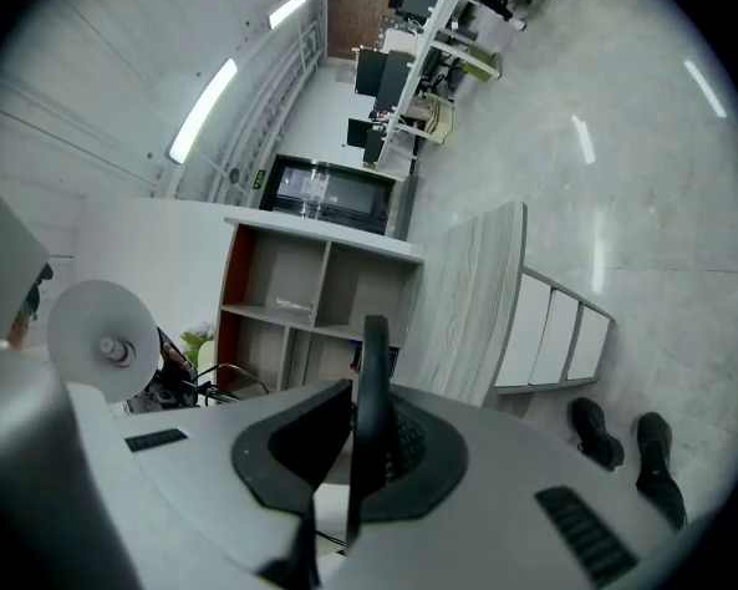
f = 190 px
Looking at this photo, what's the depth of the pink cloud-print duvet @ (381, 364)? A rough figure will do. No pink cloud-print duvet in view, so I can't say.
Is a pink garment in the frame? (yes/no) No
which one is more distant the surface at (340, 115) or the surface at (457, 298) The surface at (340, 115)
